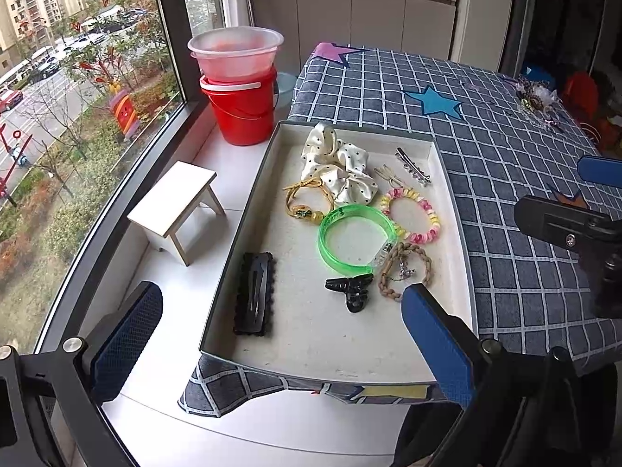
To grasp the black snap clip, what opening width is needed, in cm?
3.0 cm

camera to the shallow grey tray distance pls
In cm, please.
20.8 cm

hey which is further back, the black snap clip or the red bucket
The red bucket

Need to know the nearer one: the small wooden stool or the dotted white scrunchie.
The dotted white scrunchie

